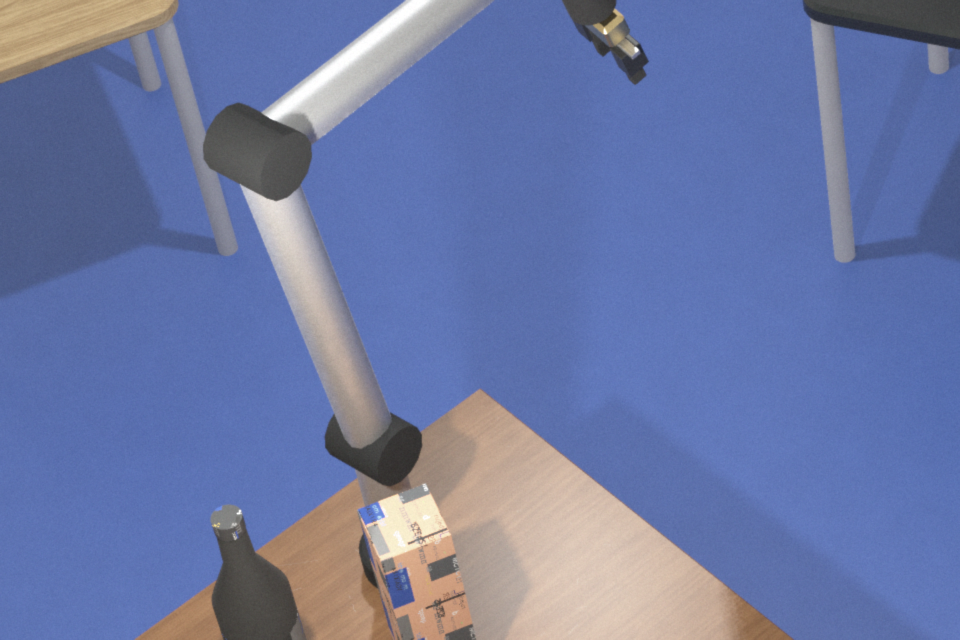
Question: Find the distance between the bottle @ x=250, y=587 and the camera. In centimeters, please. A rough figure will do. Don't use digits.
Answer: Three hundred ten centimetres.

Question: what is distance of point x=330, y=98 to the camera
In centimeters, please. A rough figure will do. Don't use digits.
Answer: Two hundred ninety-three centimetres.

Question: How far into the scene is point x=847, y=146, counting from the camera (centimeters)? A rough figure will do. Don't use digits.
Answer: Four hundred fifty-seven centimetres.

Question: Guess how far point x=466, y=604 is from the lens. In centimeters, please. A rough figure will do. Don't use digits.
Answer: Three hundred eighteen centimetres.

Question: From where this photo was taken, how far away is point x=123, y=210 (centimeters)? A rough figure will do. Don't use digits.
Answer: Four hundred sixty-nine centimetres.

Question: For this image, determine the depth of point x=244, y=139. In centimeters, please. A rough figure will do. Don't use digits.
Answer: Two hundred eighty-eight centimetres.

